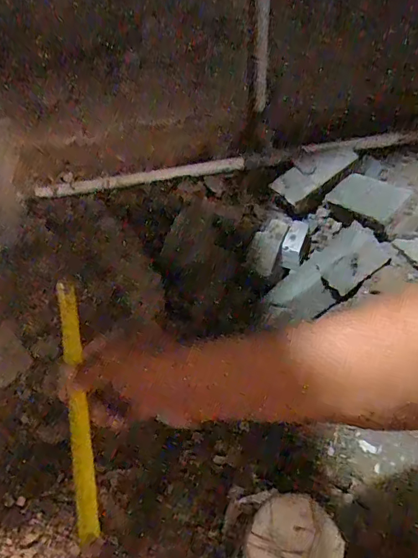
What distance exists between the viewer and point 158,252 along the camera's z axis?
2.528ft

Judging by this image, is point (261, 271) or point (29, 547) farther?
point (261, 271)

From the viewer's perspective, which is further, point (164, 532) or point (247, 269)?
point (247, 269)

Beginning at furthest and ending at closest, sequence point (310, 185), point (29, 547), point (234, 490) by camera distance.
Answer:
point (310, 185) → point (234, 490) → point (29, 547)

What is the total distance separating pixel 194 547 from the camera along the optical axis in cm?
54.2

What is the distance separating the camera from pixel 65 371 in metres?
0.62

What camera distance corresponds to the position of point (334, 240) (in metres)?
0.83

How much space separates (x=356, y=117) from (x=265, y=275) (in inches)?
12.67

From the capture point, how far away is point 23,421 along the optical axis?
58.7cm

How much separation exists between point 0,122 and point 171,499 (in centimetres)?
71.4

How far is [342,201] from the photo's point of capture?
0.85 metres

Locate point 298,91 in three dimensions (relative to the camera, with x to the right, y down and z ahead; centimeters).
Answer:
(14.0, -29.2, 67.9)

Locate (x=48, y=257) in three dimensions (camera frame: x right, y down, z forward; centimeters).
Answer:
(-24.8, -3.3, 67.8)

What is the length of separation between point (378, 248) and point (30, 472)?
61.3 centimetres

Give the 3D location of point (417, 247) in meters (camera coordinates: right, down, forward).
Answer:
(0.341, -0.052, 0.710)

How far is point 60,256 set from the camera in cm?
70.3

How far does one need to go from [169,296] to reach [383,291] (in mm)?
361

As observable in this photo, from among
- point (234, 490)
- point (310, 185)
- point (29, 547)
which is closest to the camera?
point (29, 547)

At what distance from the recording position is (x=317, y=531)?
40.8 centimetres

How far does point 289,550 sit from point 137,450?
0.26m

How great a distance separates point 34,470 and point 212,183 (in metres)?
0.62

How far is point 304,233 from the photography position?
0.82 metres

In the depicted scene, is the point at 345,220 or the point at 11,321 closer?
the point at 11,321
